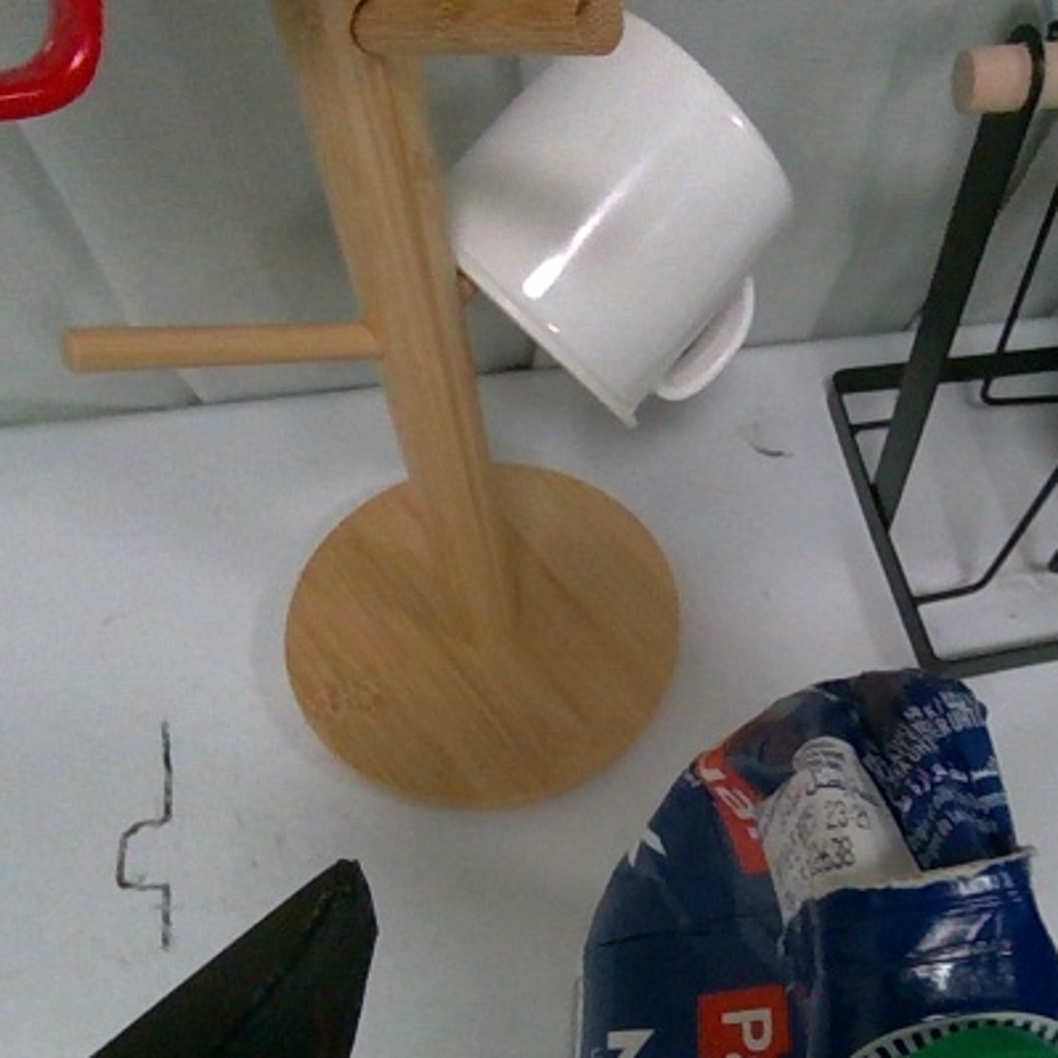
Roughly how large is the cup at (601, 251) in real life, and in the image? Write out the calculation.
Actual span ≈ 6.6 cm
Opposite edges: (528, 330), (736, 107)
Span in pixels = √((736 − 528)² + (330 − 107)²) = 305 px
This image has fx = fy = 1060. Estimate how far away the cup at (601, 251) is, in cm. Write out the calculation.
Distance from the camera = focal length × actual span / span in pixels = 1060 × 6.6 / 305 = 22.9 cm
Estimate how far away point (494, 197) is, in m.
0.226
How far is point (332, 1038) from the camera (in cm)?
9.0
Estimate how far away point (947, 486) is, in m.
0.391
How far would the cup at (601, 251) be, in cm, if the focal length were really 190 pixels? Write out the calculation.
Distance from the camera = focal length × actual span / span in pixels = 190 × 6.6 / 305 = 4.1 cm
